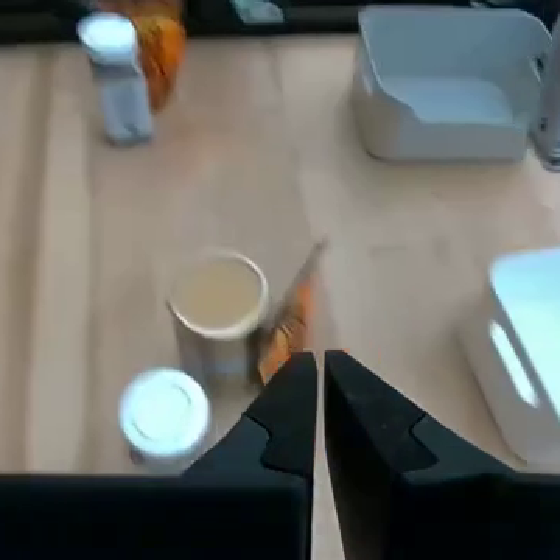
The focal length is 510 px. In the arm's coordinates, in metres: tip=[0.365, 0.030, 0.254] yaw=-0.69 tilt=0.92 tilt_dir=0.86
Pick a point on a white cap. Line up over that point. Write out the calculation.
White cap: pixel (164, 414)
Going straight down, the gripper lands at: (274, 523)
Error right in the image ≈ -0.060 m
Error up in the image ≈ 0.038 m
Image right, in the arm's axes = (cos(yaw), sin(yaw)) = (cos(-0.69), sin(-0.69)) = (0.771, -0.637)
Image up, in the arm's axes = (-sin(yaw), cos(yaw)) = (0.637, 0.771)
Move = error right × image right + error up × image up = -0.060 × (0.771, -0.637) + 0.038 × (0.637, 0.771) = (-0.022, 0.068) m
Goal = tip + move = (0.365, 0.030) + (-0.022, 0.068) = (0.343, 0.098) m
Distance to move = √((-0.022)² + 0.068²) = 0.071 m
Lined up to begin with (within 0.02 m)? 0.071 ≥ 0.02, so no
